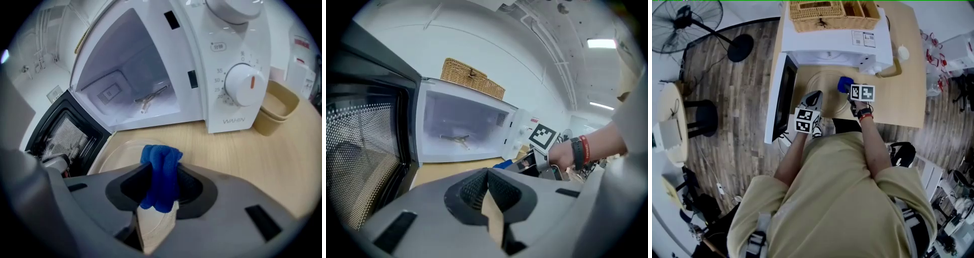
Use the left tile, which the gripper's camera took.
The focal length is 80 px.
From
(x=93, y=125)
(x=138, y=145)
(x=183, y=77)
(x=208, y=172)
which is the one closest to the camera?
(x=208, y=172)

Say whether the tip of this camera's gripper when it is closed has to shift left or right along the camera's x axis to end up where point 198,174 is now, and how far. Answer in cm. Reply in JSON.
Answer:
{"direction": "right", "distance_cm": 4.6}

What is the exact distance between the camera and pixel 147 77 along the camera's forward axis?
1.137 ft

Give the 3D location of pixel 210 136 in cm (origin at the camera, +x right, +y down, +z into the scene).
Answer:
(9.2, 1.7, 13.3)

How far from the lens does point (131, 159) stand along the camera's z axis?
173 millimetres

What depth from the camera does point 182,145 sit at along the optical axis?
14.6 centimetres

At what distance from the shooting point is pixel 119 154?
20.2 centimetres

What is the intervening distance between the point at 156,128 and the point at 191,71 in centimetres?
15.8

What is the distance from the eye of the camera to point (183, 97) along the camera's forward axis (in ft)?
0.39

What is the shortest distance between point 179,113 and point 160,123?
55 mm

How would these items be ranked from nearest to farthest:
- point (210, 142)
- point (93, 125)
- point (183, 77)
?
point (183, 77) < point (210, 142) < point (93, 125)

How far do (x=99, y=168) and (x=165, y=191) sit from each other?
252 millimetres

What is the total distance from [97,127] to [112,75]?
254 millimetres

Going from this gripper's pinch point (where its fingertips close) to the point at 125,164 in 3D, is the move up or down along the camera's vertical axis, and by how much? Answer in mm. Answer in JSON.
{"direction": "down", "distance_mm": 41}

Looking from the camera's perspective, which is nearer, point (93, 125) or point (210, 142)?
point (210, 142)

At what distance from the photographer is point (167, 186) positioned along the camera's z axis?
91mm

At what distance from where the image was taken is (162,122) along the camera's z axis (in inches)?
6.96

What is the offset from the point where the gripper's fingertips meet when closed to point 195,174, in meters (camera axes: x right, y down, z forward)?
(0.043, -0.002, -0.035)

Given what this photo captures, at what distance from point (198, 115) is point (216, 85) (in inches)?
3.01

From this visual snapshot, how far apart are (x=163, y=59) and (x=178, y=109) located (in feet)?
0.30

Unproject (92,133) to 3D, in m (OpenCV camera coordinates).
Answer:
(-0.256, 0.024, 0.220)

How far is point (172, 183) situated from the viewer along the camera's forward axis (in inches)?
3.61

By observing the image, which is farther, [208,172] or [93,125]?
[93,125]

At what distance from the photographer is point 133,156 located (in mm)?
177

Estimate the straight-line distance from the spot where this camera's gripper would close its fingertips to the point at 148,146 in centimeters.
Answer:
2.8

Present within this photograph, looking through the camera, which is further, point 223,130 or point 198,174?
point 223,130

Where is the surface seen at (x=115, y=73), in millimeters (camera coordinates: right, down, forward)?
(-230, -268, 297)
